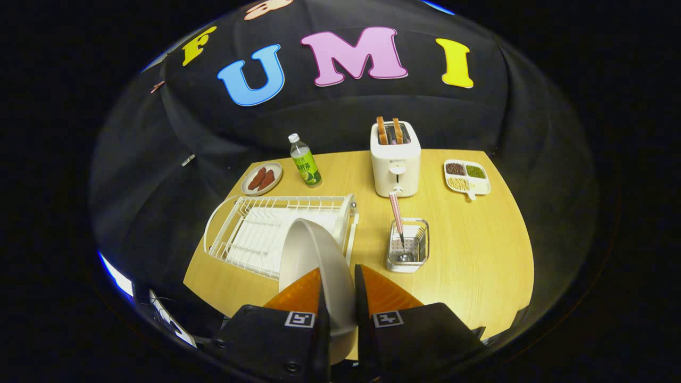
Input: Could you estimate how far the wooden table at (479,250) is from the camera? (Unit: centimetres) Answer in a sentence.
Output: The camera is separated from the wooden table at (479,250) by 30.4 cm.
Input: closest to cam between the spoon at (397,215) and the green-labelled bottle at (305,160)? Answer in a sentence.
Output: Comparing how far the spoon at (397,215) and the green-labelled bottle at (305,160) are from the camera, the nearer is the spoon.
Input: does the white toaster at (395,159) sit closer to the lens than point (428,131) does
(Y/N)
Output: Y
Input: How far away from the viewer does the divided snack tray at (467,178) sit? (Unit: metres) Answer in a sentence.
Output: From where the picture was taken, the divided snack tray at (467,178) is about 0.433 m away.
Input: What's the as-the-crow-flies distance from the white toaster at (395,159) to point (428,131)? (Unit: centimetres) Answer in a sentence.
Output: The white toaster at (395,159) and point (428,131) sit about 41.6 cm from each other.
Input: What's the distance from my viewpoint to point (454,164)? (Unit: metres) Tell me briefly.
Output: Looking through the camera, point (454,164) is about 0.486 m away.
